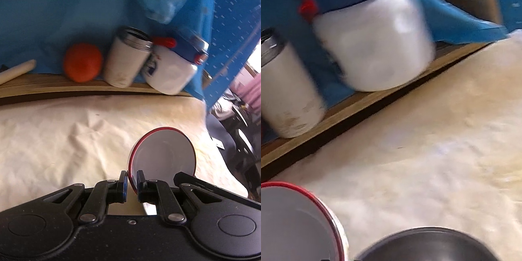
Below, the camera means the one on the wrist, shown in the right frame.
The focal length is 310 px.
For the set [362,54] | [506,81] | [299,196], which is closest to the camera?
[299,196]

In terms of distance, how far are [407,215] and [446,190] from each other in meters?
0.045

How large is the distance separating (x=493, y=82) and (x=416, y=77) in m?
0.091

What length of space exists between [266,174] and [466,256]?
0.278 m

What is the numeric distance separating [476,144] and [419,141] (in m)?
0.064

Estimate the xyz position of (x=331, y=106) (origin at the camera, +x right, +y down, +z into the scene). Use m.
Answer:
(-0.066, -0.028, 0.344)

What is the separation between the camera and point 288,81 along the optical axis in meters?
0.291

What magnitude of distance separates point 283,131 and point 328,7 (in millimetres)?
141

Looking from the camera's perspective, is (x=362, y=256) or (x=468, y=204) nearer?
(x=362, y=256)

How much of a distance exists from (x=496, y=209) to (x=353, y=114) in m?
0.195

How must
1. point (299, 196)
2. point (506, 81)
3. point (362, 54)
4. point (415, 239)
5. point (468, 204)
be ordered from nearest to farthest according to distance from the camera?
point (299, 196)
point (415, 239)
point (468, 204)
point (362, 54)
point (506, 81)

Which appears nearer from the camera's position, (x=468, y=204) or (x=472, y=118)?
(x=468, y=204)

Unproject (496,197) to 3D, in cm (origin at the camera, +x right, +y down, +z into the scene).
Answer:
(9.6, 5.6, 26.2)

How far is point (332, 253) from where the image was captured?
146mm

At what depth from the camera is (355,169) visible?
1.134ft

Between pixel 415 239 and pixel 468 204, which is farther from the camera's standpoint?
pixel 468 204

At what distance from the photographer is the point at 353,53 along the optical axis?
295 millimetres

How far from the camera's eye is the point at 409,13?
285mm

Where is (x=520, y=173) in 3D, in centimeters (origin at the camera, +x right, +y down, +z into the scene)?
(12.4, 3.5, 27.2)

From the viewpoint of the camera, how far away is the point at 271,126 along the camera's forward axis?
32.2 cm

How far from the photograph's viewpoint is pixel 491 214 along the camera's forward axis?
25.1cm

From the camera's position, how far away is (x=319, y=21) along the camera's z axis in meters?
0.289

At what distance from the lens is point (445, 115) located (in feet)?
1.128
